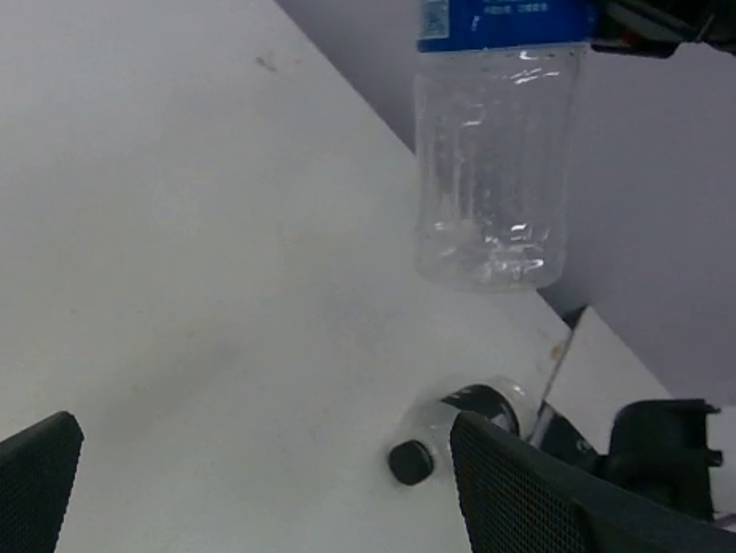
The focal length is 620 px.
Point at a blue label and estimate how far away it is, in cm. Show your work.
Pixel: (478, 3)
Edge pixels: (423, 7), (594, 7)
Apparent span = 594 - 423 = 171 px
Actual span ~ 6.2 cm
Distance from the camera = focal length * actual span / apparent span = 620 * 6.2 / 171 = 22.5 cm
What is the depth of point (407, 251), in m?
0.62
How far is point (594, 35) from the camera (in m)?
0.24
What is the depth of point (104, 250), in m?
0.43
